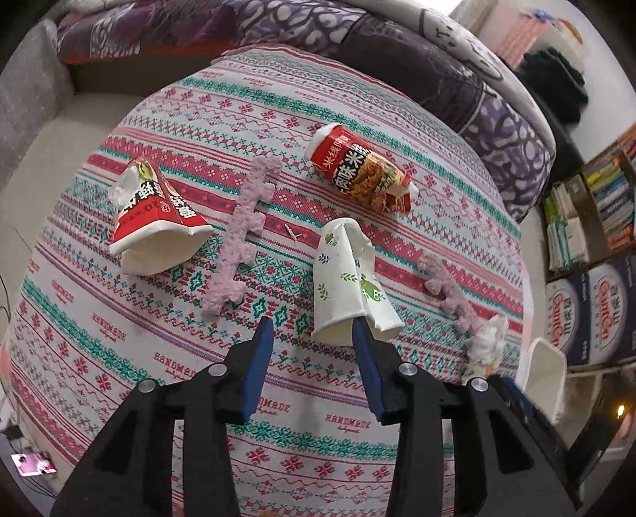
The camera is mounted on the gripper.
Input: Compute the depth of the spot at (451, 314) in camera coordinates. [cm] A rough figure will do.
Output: About 22 centimeters from the camera.
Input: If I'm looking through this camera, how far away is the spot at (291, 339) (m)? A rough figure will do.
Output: About 0.18 meters.
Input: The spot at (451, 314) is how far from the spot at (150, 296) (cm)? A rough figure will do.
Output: The distance is about 27 centimeters.
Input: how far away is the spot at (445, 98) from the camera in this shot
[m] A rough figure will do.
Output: 0.31 meters or so.
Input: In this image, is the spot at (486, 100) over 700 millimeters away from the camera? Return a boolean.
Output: False
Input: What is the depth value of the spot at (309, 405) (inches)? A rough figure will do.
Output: Estimated at 6 inches.
